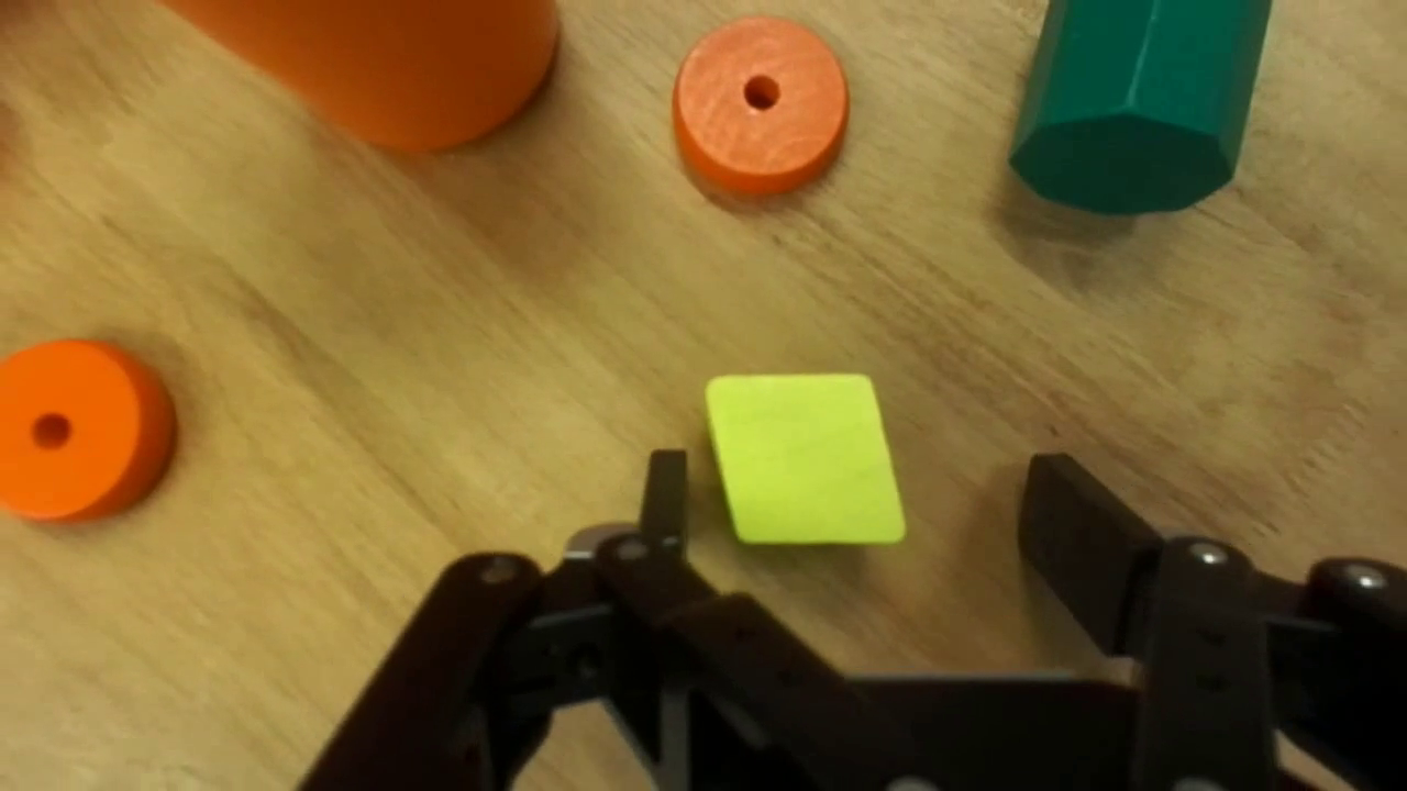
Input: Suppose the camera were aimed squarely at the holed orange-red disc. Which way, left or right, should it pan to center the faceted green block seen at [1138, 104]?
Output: Right
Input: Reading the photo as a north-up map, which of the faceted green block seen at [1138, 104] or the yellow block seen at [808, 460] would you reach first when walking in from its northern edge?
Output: The faceted green block
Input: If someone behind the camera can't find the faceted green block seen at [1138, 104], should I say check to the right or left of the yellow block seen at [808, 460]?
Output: Right
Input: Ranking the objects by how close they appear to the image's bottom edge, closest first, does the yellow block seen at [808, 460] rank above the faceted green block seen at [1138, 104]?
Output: Yes
